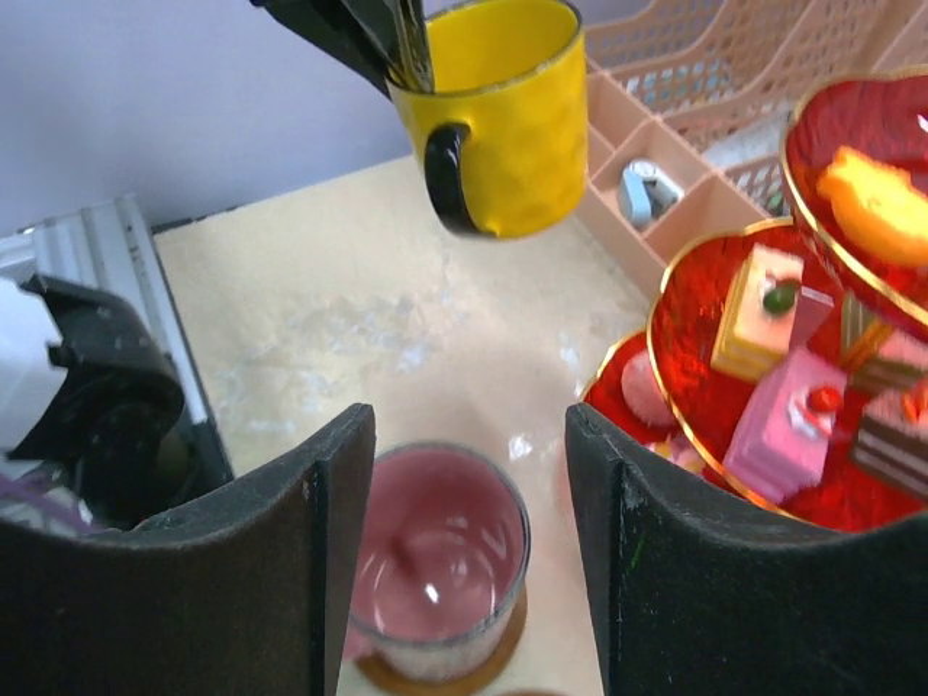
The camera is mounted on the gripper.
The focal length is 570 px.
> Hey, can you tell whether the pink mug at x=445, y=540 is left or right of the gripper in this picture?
left
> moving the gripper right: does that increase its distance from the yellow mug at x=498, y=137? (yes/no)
no
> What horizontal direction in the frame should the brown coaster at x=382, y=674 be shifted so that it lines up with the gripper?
right
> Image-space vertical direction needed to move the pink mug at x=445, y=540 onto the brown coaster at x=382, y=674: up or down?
down
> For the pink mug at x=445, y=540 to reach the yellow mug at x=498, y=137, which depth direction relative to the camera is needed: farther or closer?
closer
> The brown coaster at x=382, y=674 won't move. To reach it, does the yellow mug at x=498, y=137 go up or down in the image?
down
